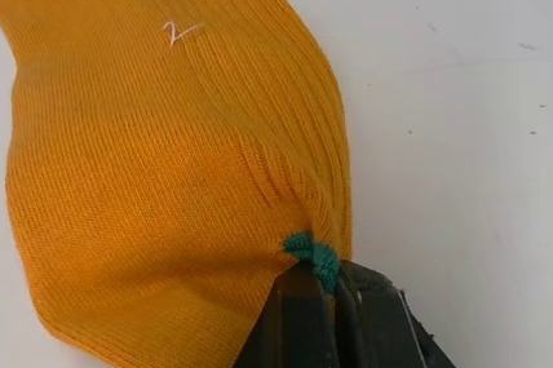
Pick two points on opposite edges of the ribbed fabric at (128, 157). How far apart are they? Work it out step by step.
True size ≈ 7.8 cm
Edges: (7, 180), (342, 117)
Apparent size = √((342 − 7)² + (180 − 117)²) = 341 px
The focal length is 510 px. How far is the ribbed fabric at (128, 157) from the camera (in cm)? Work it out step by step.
Distance from the camera = focal length × true size / apparent size = 510 × 7.8 / 341 = 11.7 cm
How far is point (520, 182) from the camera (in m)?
0.107
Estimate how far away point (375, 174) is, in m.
0.110
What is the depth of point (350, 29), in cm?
13.3
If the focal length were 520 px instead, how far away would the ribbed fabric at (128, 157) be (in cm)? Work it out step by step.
Distance from the camera = focal length × true size / apparent size = 520 × 7.8 / 341 = 11.9 cm
